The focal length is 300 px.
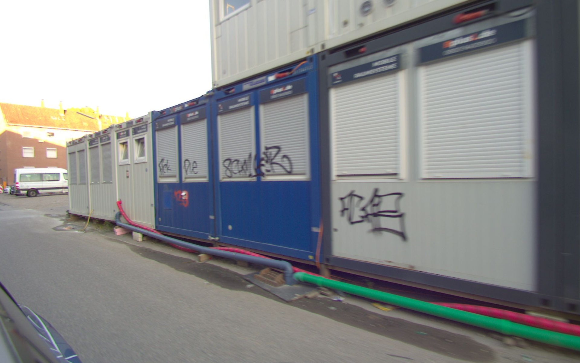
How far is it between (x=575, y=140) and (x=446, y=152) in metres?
0.96

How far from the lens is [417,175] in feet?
10.8

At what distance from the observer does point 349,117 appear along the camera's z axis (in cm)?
379

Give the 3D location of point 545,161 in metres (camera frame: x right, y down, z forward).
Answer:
(2.24, -0.15, 2.59)

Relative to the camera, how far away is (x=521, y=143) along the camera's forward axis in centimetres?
267

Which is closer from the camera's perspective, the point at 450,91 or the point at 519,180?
the point at 519,180

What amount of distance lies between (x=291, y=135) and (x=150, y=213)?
4749 mm

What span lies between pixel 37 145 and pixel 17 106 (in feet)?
25.7

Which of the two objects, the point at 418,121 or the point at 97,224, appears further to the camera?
the point at 97,224

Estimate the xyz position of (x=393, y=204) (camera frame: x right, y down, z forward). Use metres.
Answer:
(1.24, 0.27, 3.46)

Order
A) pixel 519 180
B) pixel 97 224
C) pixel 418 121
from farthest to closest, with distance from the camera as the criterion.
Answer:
pixel 97 224 → pixel 418 121 → pixel 519 180

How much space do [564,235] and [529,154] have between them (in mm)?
698

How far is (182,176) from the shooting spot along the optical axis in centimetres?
640

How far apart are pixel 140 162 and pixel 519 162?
762cm

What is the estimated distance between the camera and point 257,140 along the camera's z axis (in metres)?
4.89

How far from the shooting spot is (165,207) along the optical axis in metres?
6.86

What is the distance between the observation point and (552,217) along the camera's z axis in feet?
8.38

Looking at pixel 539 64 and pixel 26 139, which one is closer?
pixel 539 64

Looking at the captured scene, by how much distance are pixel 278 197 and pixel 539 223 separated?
10.1 feet

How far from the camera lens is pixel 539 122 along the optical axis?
8.55ft

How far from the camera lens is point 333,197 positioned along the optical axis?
396 centimetres

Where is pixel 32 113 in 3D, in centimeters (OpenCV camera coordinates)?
(-3950, -1012, 4702)

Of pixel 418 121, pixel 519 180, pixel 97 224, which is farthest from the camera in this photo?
pixel 97 224
